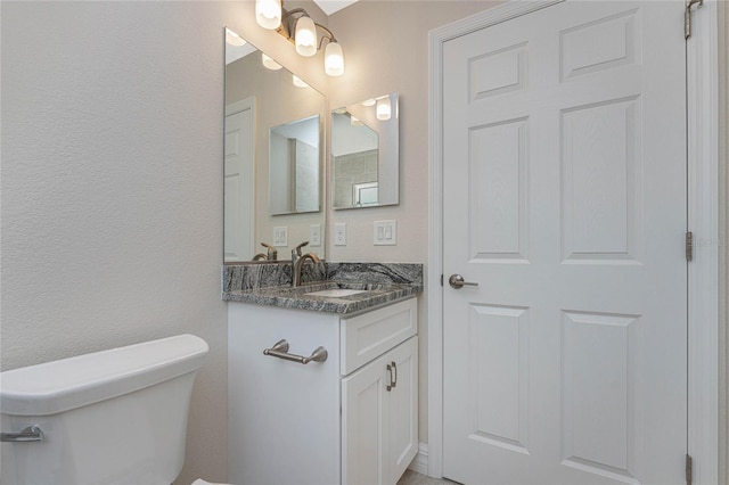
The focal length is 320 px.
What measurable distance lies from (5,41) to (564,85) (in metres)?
1.74

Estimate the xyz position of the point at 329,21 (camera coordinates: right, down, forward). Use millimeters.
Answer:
(-205, -1307, 1879)

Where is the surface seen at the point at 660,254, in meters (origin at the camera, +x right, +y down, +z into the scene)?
(1.04, 0.04, 1.12)

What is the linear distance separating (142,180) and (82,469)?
77cm

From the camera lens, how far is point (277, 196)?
1.58 meters

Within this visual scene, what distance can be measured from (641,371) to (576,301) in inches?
12.1

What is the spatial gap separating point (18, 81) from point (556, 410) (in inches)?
78.6

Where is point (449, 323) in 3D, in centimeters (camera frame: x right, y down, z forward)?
(40, 38, 149)

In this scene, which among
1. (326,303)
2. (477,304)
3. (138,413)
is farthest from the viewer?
(477,304)

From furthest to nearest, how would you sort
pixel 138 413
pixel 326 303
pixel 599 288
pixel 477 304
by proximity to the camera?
pixel 477 304 → pixel 599 288 → pixel 326 303 → pixel 138 413

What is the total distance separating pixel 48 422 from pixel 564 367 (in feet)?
5.14

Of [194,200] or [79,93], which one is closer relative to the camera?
[79,93]

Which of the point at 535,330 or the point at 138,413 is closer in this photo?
the point at 138,413

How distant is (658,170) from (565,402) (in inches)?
36.7

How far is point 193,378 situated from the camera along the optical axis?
0.91 metres

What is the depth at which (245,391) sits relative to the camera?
1217 mm

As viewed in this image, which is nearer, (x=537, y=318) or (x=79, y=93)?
(x=79, y=93)

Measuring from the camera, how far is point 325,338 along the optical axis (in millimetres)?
1035

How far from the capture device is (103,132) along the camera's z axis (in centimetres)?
92

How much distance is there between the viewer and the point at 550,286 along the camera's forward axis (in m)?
1.29

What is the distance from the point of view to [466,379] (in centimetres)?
144

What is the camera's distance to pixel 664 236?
1.11m

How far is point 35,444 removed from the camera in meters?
0.66
